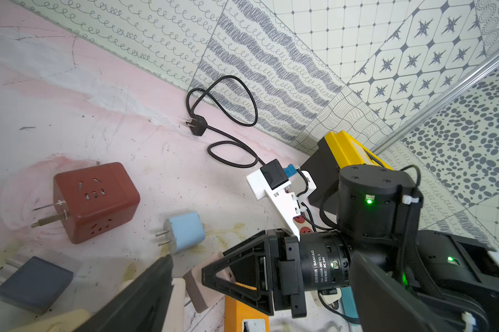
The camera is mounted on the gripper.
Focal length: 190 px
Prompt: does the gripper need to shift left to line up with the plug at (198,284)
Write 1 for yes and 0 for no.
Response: 1

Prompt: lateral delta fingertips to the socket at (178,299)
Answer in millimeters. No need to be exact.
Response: left by 80 millimeters

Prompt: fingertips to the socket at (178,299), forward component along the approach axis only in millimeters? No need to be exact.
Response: approx. 41 millimeters

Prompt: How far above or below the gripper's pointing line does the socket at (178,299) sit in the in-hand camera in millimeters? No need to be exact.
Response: down by 102 millimeters

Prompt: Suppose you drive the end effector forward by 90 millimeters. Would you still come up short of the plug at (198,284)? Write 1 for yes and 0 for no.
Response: 0

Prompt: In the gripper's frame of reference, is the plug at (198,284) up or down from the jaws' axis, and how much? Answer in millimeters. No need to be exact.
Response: down by 132 millimeters

